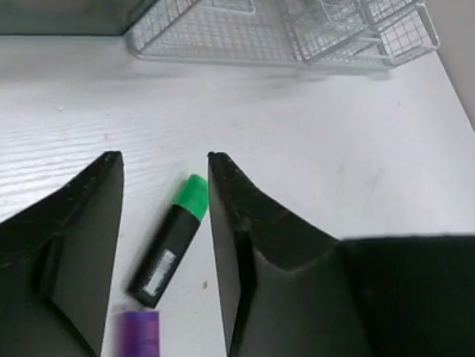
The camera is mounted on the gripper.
### which direction should the gripper slide sideways so it gets farther from the purple cap at column 139, row 348?
Right.

### Relative to the photo, should the purple cap at column 139, row 348 be pushed down or up so it arrives at the green-capped highlighter at column 171, row 240?
Up.

### i'm wondering: would 2 cm forward take the fingertips past the green-capped highlighter at column 171, row 240? True or false?
False.

